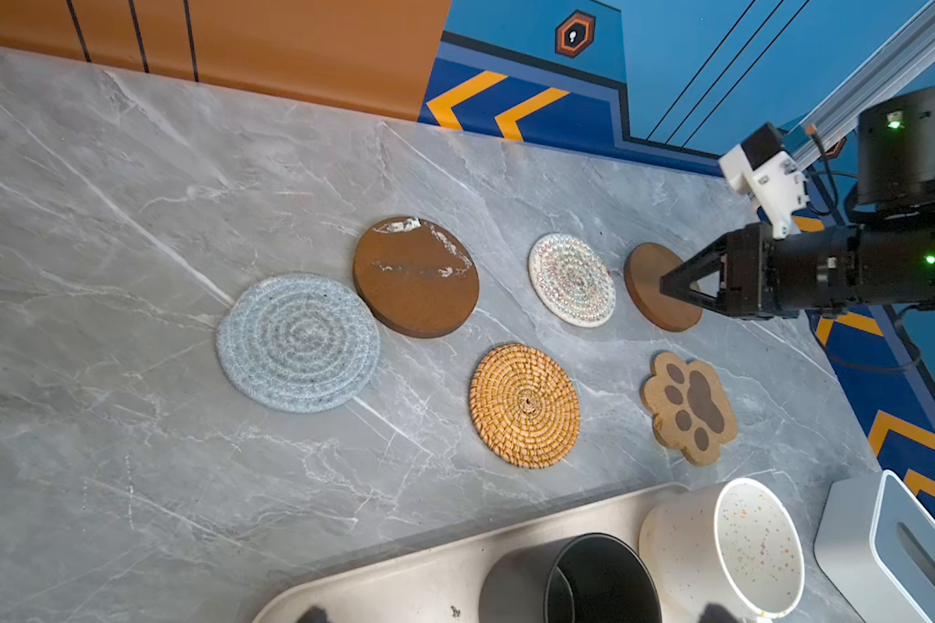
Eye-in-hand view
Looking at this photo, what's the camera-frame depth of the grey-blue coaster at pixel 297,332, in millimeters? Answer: Around 338 millimeters
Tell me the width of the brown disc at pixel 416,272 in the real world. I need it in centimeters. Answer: Around 10.9 centimeters
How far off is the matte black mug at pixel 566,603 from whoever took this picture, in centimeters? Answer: Around 34.9 centimeters
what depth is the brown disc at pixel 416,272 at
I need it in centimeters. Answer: Around 39.9 centimeters
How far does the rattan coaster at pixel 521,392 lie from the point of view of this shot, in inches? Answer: Around 16.0 inches
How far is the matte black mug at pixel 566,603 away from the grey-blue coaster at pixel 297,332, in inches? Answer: Around 10.9 inches
